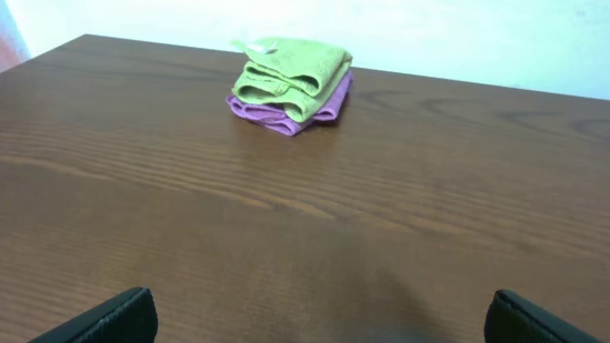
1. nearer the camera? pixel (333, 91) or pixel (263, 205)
pixel (263, 205)
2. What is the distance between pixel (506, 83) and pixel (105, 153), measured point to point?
Roughly 597 millimetres.
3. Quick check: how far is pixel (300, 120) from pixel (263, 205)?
123 millimetres
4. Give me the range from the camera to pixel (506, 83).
588 millimetres or so.
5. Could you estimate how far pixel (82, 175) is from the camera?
Close to 369 millimetres.
